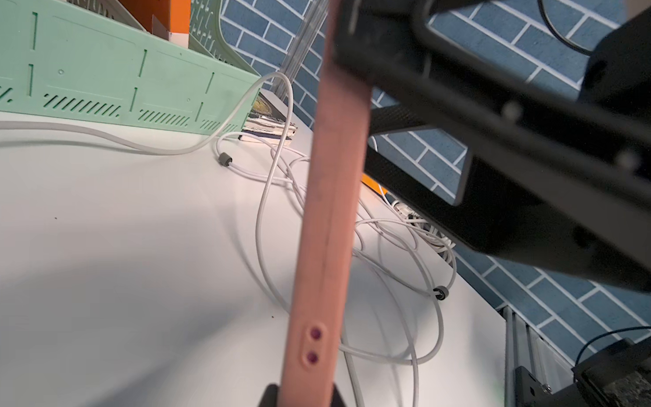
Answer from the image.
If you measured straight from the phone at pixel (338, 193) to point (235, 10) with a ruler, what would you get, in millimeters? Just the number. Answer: 687
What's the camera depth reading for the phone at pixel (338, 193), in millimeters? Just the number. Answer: 68
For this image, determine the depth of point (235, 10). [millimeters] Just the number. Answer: 614
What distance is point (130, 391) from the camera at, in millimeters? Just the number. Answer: 131
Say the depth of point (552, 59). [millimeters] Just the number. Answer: 544
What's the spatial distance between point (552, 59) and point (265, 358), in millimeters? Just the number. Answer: 636
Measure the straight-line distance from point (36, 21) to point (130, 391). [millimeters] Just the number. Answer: 229
